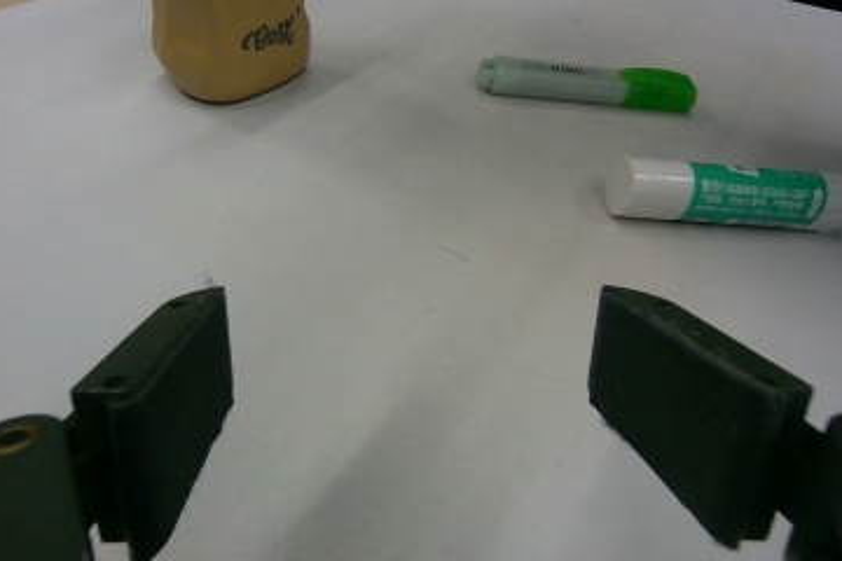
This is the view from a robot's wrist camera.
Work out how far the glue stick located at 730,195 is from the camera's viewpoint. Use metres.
The glue stick located at 730,195 sits about 0.207 metres away.
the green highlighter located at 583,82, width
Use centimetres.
About 2.1 centimetres across.
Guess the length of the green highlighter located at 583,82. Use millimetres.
I'd say 123 millimetres.
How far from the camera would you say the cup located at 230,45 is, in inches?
The depth is 9.6 inches.
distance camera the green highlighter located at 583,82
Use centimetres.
The depth is 27.9 centimetres.
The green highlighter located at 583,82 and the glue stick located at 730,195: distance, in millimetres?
Around 108 millimetres.
